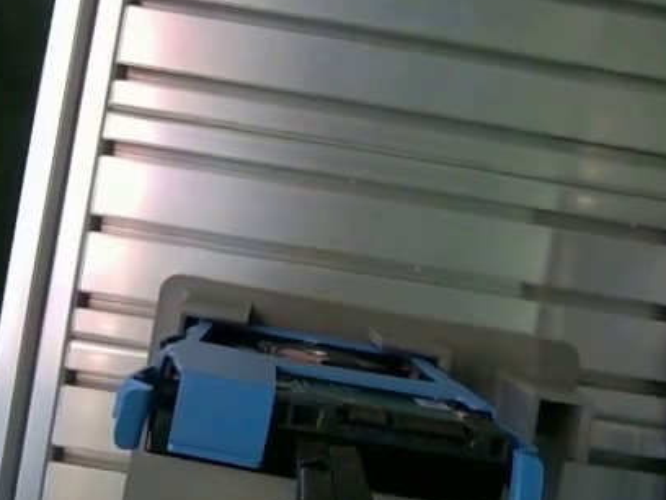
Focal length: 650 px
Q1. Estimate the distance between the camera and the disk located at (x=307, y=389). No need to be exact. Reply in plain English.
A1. In this image, the depth of the disk located at (x=307, y=389) is roughly 0.19 m.

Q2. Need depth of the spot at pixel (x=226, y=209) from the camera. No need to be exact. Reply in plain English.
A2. From the lens, the spot at pixel (x=226, y=209) is about 0.33 m away.

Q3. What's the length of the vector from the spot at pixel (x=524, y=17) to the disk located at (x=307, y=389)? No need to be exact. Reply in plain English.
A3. The disk located at (x=307, y=389) lies at a distance from the spot at pixel (x=524, y=17) of about 0.25 m.

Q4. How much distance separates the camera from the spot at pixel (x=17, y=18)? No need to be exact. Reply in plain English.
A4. The distance from the camera to the spot at pixel (x=17, y=18) comes out to 1.11 m.

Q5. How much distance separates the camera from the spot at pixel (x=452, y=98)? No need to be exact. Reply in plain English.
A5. The spot at pixel (x=452, y=98) appears at a camera distance of 0.34 m.

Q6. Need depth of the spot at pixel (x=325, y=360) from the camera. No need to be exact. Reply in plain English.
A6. The depth of the spot at pixel (x=325, y=360) is 0.26 m.

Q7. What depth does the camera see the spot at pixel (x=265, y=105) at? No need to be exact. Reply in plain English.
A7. The camera sees the spot at pixel (x=265, y=105) at a depth of 0.33 m.

